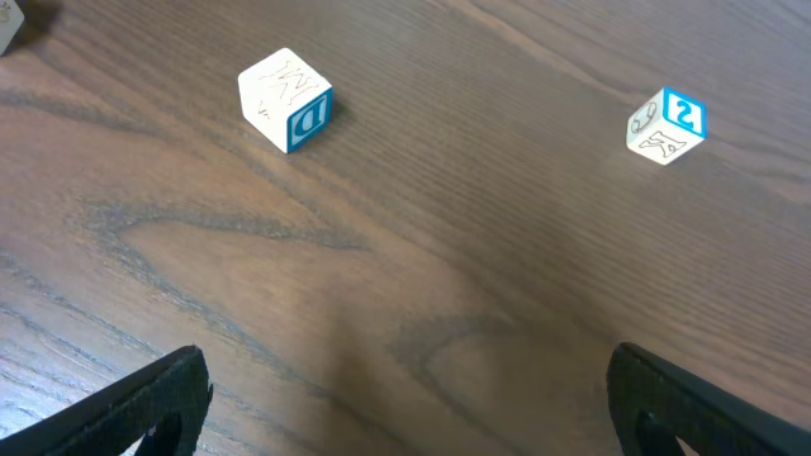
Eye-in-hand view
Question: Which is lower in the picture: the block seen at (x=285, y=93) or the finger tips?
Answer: the finger tips

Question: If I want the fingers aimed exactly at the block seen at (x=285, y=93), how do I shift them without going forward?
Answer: left by 51 mm, up by 50 mm

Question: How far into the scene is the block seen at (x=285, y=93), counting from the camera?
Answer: 177 mm

